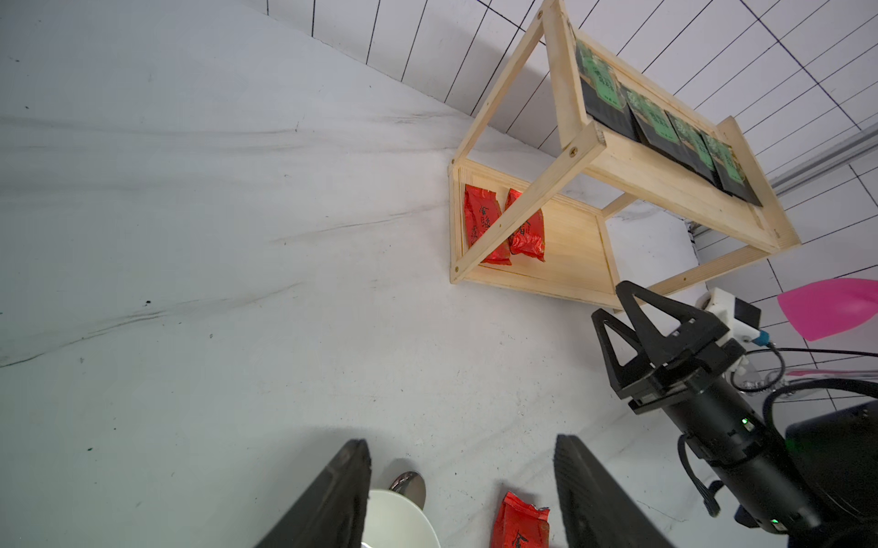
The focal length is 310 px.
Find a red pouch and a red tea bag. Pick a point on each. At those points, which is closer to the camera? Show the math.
Red pouch: pixel (480, 206), depth ≈ 38.8 cm
Red tea bag: pixel (522, 522), depth ≈ 29.4 cm
Comparison: 29.4 < 38.8
Answer: red tea bag
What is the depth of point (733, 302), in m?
0.278
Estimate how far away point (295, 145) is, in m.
0.353
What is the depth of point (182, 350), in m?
0.241
